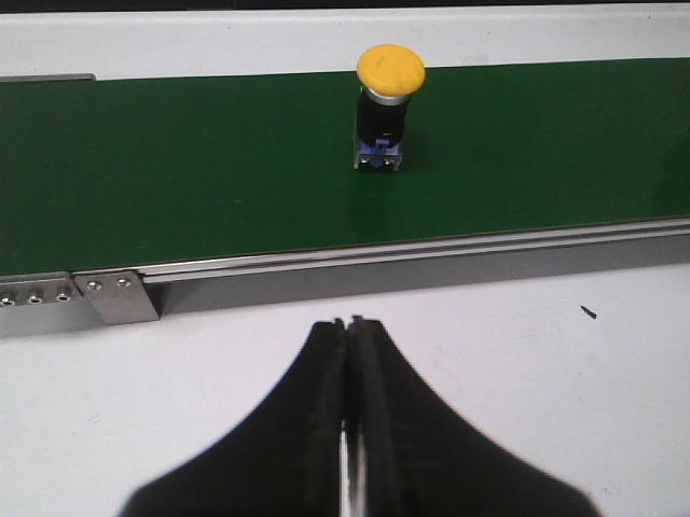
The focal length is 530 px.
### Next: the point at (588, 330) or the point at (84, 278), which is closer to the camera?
the point at (84, 278)

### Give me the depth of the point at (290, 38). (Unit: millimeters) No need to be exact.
508mm

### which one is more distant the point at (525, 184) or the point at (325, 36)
the point at (325, 36)

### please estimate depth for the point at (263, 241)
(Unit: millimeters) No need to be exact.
312mm

